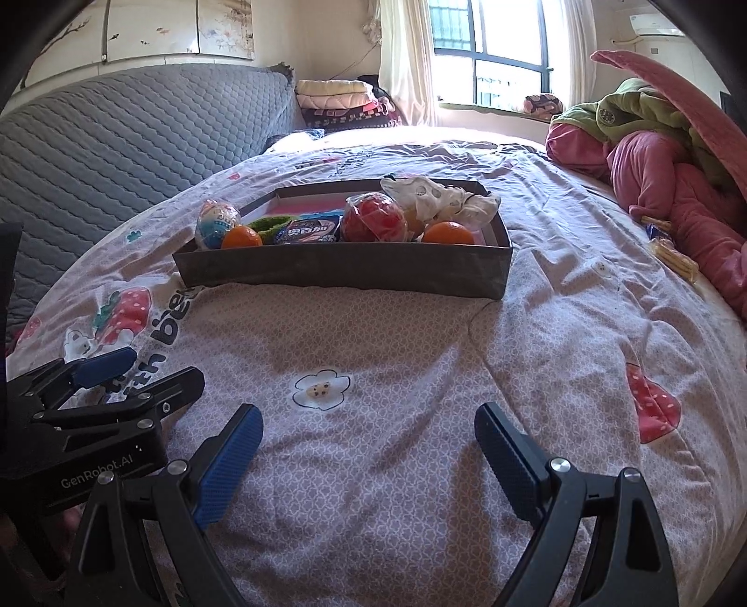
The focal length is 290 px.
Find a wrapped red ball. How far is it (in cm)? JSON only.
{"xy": [374, 217], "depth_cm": 18.7}
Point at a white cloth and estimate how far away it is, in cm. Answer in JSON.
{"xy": [444, 199], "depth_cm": 20.7}
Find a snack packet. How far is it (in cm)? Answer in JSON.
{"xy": [308, 231], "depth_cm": 22.4}
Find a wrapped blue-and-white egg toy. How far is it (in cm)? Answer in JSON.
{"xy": [216, 224], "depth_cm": 24.0}
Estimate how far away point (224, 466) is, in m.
0.07
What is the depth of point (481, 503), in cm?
9.2
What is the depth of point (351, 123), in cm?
157.4
